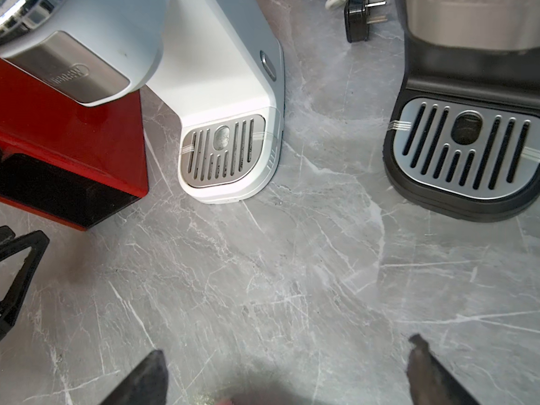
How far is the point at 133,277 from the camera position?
36.1 cm

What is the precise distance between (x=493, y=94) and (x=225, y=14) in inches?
8.60

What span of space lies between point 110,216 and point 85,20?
28.6cm

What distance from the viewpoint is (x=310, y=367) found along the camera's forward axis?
0.252m

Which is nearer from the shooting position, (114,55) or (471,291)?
(114,55)

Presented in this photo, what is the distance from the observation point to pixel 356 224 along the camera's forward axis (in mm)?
271

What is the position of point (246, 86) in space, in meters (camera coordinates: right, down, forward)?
(-0.023, -0.110, 0.313)

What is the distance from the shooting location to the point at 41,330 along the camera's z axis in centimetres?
39.6

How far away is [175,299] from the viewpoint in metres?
0.328

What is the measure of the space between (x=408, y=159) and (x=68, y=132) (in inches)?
12.69

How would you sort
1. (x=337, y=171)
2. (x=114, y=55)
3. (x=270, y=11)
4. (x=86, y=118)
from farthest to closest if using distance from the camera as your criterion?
(x=270, y=11) → (x=86, y=118) → (x=337, y=171) → (x=114, y=55)

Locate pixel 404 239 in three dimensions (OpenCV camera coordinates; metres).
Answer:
(0.111, 0.027, 0.250)

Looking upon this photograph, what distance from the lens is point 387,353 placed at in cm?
23.2

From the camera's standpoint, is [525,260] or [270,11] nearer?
[525,260]

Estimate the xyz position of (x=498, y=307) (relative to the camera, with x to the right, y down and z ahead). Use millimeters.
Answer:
(159, 68, 210)

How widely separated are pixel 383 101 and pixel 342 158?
67mm

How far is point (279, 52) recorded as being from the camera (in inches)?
14.16

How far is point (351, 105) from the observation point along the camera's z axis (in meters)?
0.311

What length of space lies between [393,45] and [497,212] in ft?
0.626

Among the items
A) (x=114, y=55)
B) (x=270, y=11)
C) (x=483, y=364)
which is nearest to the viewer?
(x=114, y=55)

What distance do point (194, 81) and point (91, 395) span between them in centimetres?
31.2

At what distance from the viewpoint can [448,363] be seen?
8.41 inches

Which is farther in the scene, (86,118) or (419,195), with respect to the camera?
(86,118)
